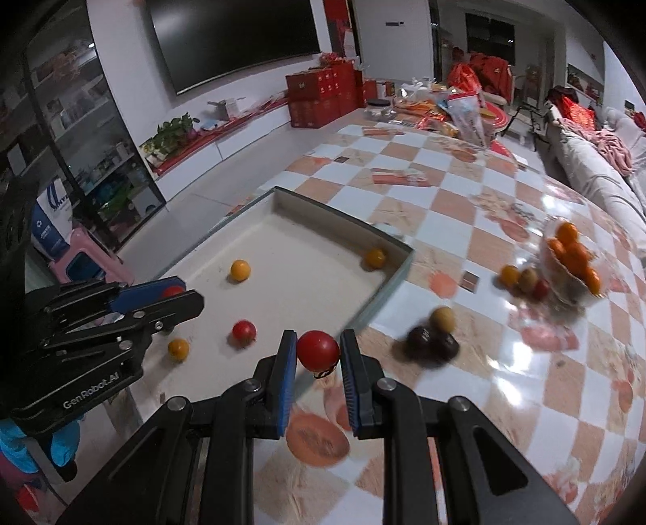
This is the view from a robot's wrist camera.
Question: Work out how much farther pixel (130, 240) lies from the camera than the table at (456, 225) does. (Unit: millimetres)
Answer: 1095

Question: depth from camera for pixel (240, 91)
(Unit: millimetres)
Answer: 1704

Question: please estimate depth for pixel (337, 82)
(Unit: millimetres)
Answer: 1839

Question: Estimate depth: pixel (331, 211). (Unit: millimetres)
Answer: 278

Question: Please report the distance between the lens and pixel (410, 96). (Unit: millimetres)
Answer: 827

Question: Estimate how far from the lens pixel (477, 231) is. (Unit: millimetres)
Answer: 268

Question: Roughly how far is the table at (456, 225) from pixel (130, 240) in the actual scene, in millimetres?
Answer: 1860

